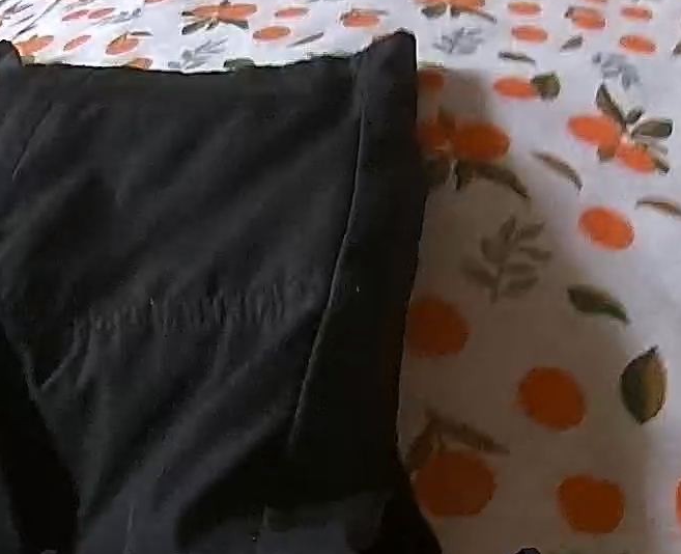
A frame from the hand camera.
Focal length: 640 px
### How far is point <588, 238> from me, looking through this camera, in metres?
0.208 m

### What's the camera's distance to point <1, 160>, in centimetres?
20.7 cm

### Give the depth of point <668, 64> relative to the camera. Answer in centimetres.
29.1 cm

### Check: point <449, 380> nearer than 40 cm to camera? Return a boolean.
true

